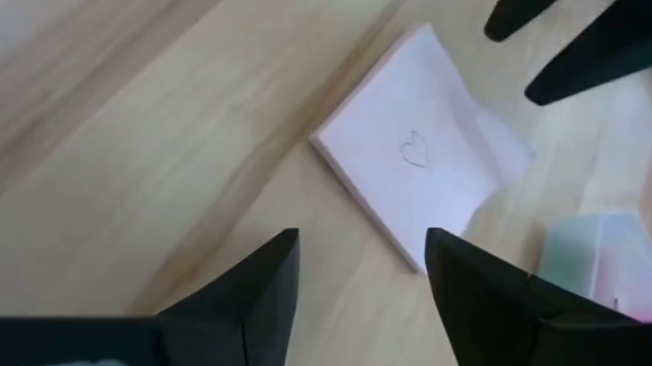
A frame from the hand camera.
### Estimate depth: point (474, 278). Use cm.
7.8

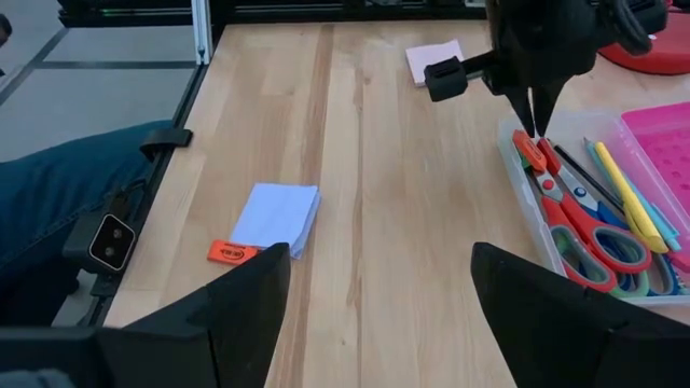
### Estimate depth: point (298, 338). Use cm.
29.6

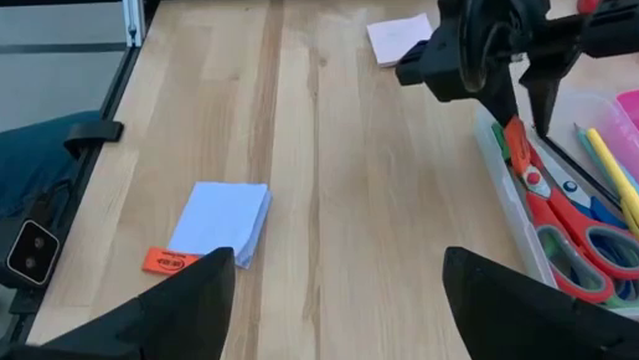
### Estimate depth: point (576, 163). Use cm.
38.3

